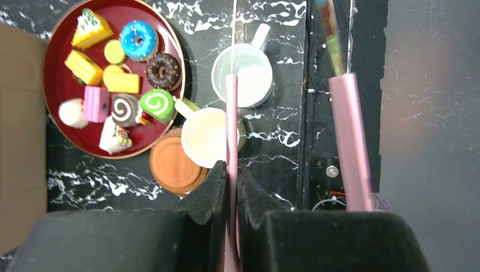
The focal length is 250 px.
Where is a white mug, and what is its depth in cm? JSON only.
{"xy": [252, 66], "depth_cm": 35.1}
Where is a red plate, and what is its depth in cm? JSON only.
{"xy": [120, 11], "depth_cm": 46.4}
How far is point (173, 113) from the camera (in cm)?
42.8
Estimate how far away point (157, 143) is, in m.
0.431
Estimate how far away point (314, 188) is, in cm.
42.6
